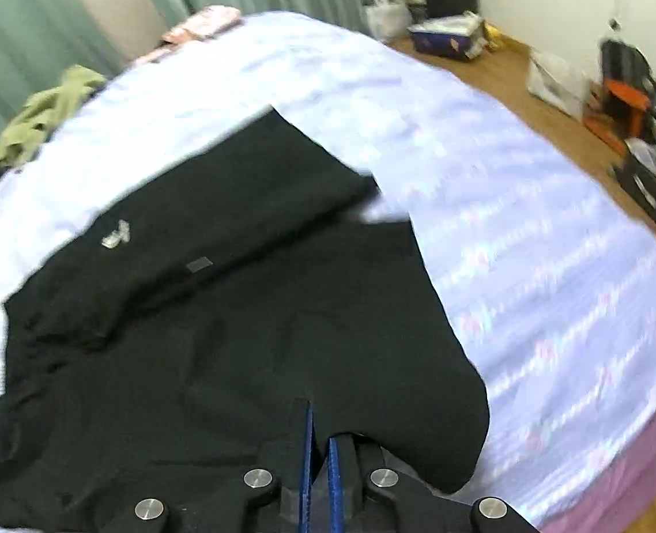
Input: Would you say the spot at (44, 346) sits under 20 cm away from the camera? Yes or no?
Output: no
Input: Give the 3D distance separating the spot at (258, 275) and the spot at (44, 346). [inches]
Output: ~11.2 in
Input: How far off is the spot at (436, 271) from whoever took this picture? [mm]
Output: ~296 mm
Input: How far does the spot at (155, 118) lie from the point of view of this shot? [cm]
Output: ~62.0 cm
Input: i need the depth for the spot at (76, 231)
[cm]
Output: ~45.4 cm
